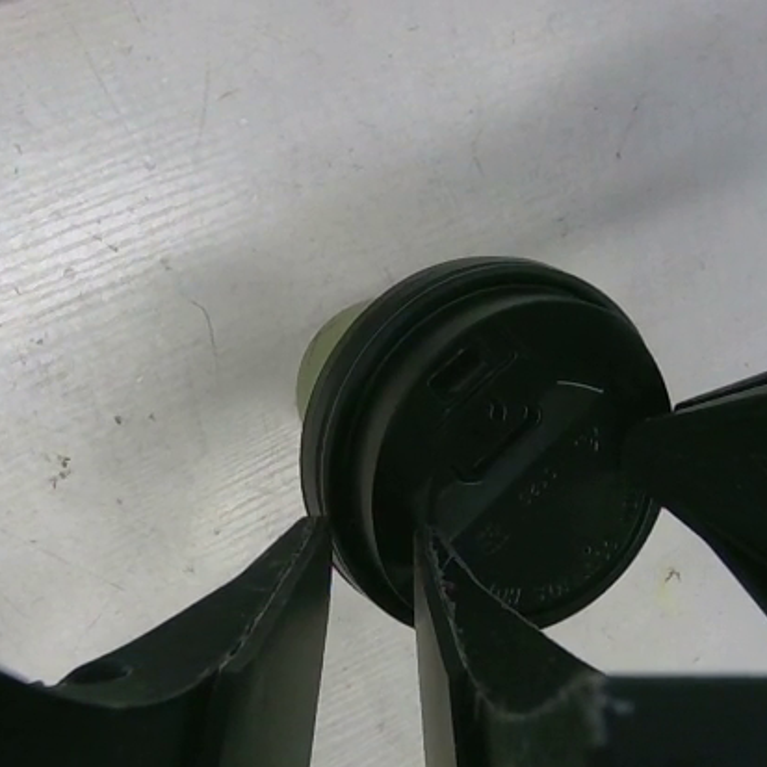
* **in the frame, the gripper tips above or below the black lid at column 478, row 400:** below
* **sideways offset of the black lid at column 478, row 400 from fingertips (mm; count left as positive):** -22
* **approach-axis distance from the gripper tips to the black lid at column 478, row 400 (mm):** 23
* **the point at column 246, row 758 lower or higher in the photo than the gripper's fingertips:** lower
